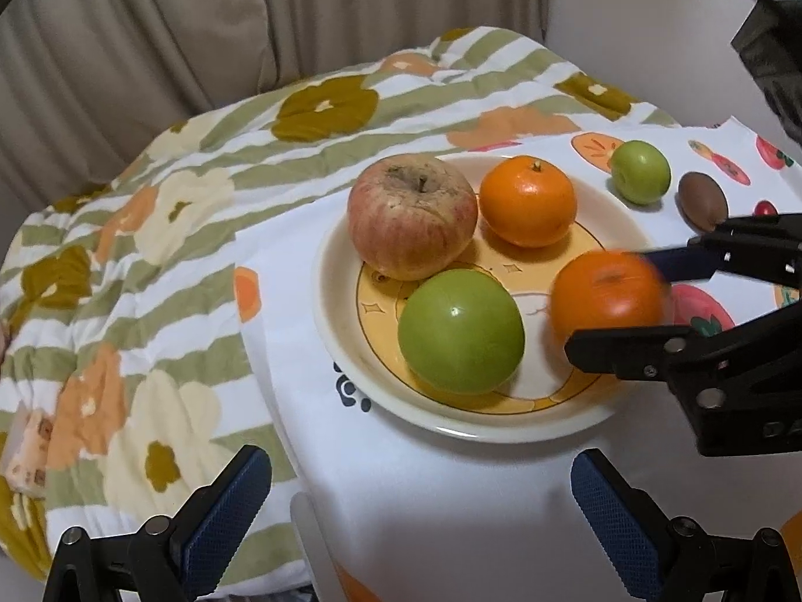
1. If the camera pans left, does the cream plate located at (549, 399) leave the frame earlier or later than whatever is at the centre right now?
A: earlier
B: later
A
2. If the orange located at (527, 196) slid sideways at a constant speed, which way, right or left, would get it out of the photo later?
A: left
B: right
A
